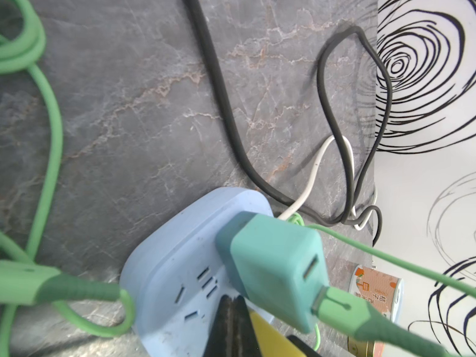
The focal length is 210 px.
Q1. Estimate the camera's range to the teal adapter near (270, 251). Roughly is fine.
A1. Looking through the camera, the teal adapter near (270, 251) is about 8cm away.

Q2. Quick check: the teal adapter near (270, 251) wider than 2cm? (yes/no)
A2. Yes.

